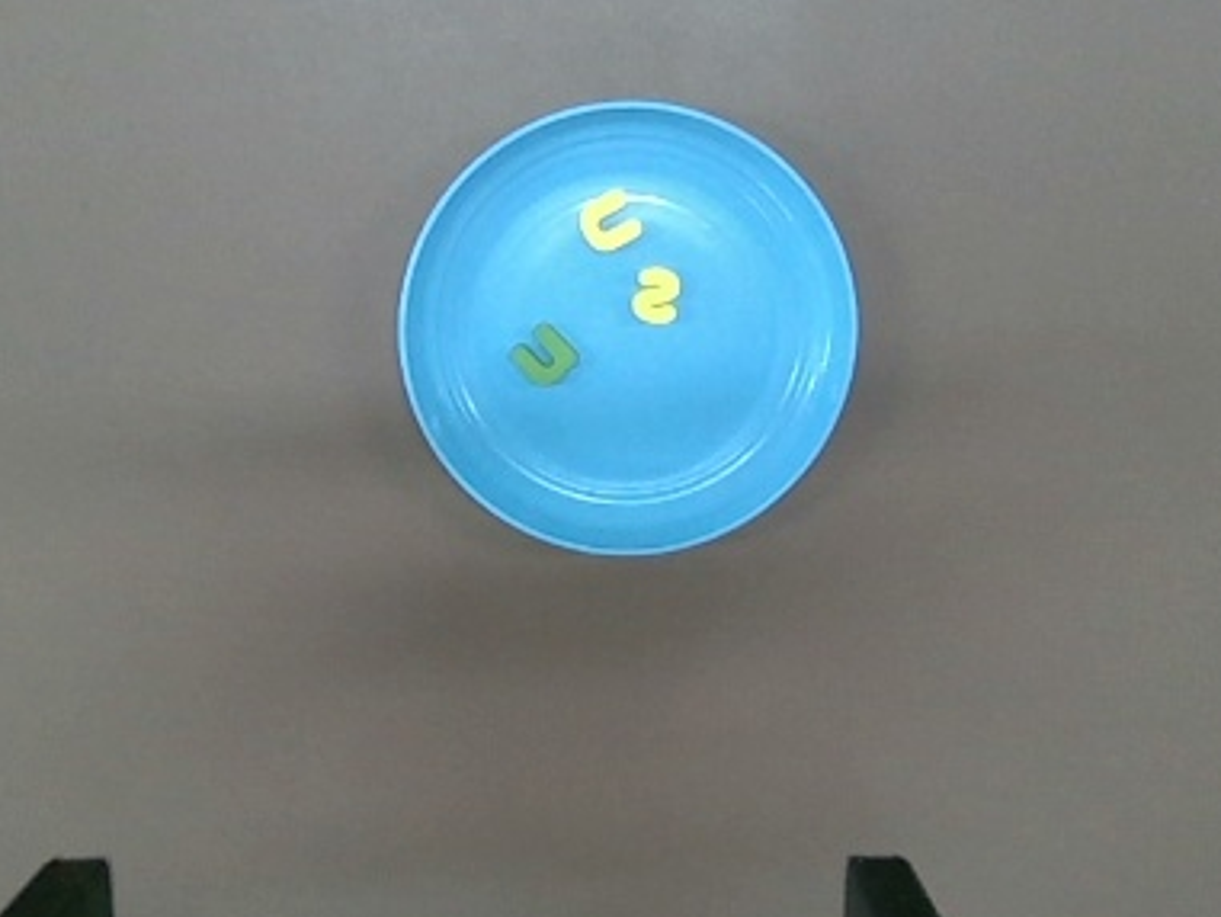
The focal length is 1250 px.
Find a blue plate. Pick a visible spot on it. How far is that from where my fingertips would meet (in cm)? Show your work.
Where the fingertips would meet: pixel (483, 884), depth ≈ 16.4 cm
Blue plate: pixel (626, 290), depth ≈ 54.8 cm
Forward = object depth - fingertip depth = 54.8 - 16.4 = 38.4 cm
Right of the fingertips ≈ 3.9 cm
Down from the fingertips ≈ -11.7 cm
Distance = √(forward² + right² + down²) = √(38.4² + 3.9² + (-11.7)²) = 40.3 cm
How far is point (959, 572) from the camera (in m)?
0.58
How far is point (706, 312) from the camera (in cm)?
55.0
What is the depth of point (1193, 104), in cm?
53.7
